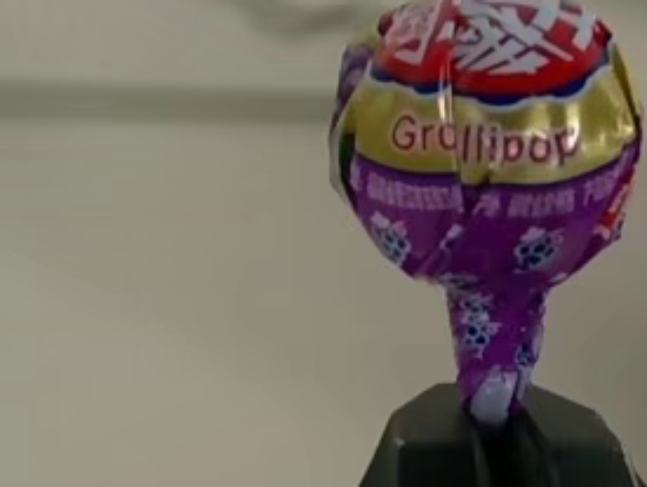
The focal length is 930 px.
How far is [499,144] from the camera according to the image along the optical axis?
8.1 cm

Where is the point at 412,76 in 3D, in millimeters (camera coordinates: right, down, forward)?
(8, -15, 86)

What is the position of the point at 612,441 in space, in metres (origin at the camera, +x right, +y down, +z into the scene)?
(0.025, 0.017, 0.079)

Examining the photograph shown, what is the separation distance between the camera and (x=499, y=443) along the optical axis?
8.5cm

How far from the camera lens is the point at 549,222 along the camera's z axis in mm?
81

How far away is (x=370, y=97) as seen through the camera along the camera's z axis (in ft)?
0.286

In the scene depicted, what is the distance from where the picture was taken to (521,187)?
81 mm

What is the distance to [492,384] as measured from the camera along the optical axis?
3.34 inches

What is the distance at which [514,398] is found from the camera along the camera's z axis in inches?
3.36

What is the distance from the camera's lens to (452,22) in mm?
88

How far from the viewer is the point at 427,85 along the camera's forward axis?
85mm
